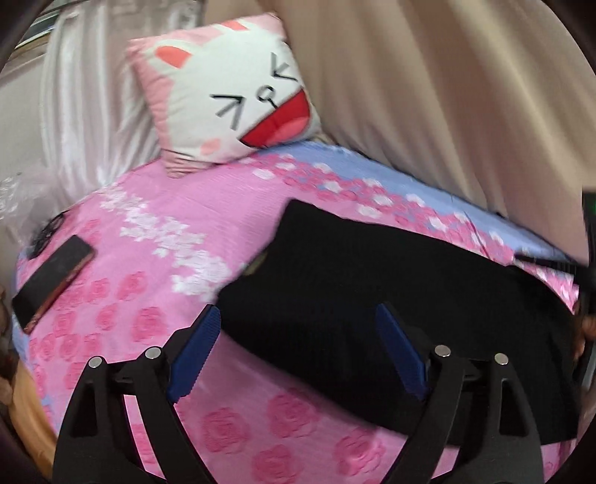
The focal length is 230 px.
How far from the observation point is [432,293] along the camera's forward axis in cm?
19.7

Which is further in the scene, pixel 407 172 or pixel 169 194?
pixel 407 172

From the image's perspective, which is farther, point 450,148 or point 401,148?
point 401,148

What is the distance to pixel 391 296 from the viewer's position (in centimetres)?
19.0

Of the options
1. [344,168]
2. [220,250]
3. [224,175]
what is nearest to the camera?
[220,250]

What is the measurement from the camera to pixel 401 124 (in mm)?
373

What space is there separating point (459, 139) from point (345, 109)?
24.9 centimetres

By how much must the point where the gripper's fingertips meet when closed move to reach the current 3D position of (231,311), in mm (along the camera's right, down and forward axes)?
(-47, 15, 26)

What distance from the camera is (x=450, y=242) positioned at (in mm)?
289

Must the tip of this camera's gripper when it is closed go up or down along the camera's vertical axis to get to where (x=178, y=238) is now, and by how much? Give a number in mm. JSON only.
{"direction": "up", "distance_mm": 39}

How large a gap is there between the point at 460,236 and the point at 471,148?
0.182 metres

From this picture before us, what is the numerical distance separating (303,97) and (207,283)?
42.9 centimetres

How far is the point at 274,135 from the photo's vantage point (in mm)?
438

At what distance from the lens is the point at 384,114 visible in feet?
1.246

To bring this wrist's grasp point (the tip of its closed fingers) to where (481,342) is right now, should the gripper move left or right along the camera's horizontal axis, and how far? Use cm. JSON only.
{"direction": "right", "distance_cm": 18.3}

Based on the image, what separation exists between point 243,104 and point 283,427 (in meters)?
0.455

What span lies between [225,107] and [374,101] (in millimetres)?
286

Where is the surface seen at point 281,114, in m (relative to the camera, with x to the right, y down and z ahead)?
(-0.029, -0.260, 0.411)

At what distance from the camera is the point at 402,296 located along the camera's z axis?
19.2cm

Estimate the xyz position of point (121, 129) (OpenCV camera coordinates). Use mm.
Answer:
(-373, -243, 337)

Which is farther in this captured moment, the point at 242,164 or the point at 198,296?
the point at 242,164

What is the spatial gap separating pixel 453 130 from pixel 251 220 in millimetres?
397

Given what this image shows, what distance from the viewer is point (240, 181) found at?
363 millimetres

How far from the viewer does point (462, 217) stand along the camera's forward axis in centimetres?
35.1

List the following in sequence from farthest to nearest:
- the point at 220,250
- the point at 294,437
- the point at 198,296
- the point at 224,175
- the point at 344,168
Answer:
the point at 344,168 → the point at 224,175 → the point at 220,250 → the point at 198,296 → the point at 294,437

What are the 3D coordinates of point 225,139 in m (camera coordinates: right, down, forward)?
(-0.131, -0.191, 0.378)

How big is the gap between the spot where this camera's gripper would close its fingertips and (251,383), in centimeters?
7.2
